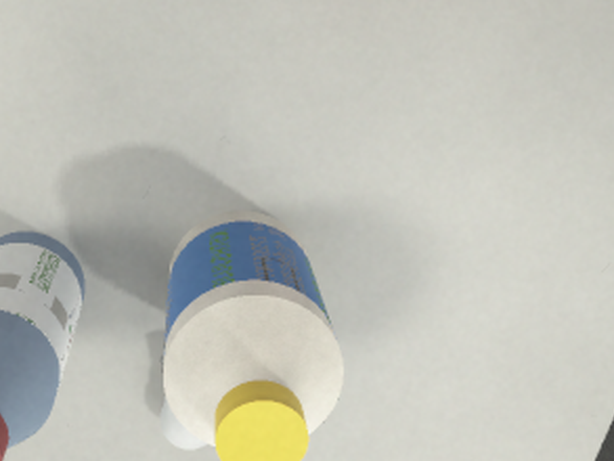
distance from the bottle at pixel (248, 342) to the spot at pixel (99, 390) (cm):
15.0
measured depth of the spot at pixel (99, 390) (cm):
39.9
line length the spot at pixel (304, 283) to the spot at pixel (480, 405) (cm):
15.5
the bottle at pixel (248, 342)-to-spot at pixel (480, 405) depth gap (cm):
14.9
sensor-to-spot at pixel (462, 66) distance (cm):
36.9
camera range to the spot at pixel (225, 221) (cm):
36.6
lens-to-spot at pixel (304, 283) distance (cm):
32.0
